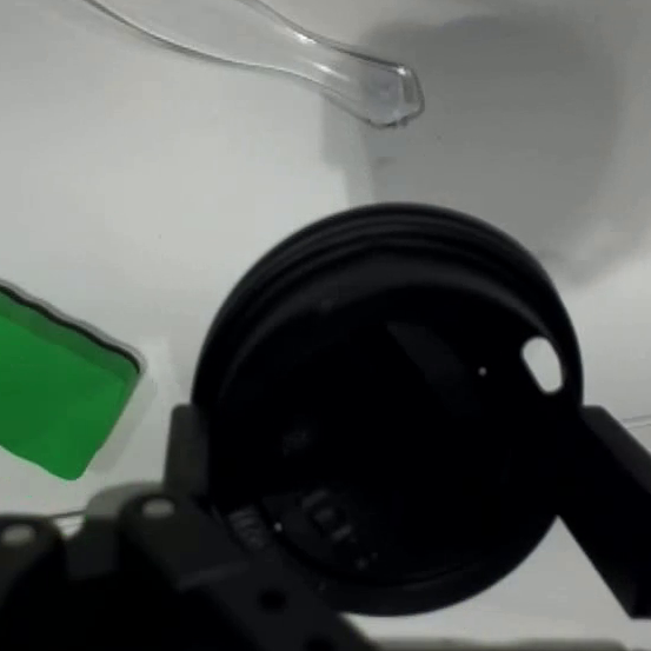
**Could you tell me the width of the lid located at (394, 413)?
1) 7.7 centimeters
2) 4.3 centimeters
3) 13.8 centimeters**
1) 7.7 centimeters

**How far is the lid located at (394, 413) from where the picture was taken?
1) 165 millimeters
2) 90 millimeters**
1) 165 millimeters

